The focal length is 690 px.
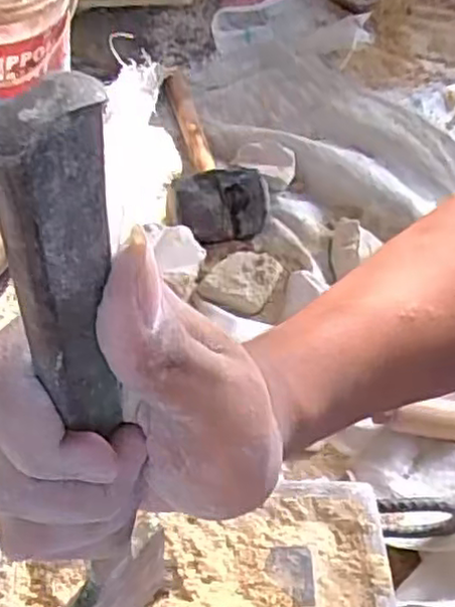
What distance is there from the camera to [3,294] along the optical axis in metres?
0.648

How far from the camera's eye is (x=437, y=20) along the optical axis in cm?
109.0

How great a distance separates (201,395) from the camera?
163 millimetres

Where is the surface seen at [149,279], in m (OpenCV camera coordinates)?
(-0.016, -0.005, 0.137)

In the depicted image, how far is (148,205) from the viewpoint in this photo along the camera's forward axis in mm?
772

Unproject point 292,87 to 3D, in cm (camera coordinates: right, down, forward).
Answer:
(7.4, -25.5, 86.9)

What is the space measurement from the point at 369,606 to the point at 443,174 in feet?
1.834

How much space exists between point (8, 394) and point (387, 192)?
69.2 cm

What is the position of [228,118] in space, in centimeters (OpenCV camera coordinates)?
(-0.3, -21.9, 86.0)

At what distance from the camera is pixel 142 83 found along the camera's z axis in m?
0.813

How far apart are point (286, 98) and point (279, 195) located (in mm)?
150

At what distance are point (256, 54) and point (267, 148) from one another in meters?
0.200

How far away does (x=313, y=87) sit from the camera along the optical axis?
0.884 metres

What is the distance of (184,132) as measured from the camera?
80.9 centimetres

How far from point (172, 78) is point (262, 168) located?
6.43 inches

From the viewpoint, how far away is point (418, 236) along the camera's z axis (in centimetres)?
31.1

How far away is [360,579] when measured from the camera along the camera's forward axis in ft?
1.292

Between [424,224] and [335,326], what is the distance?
0.083 meters
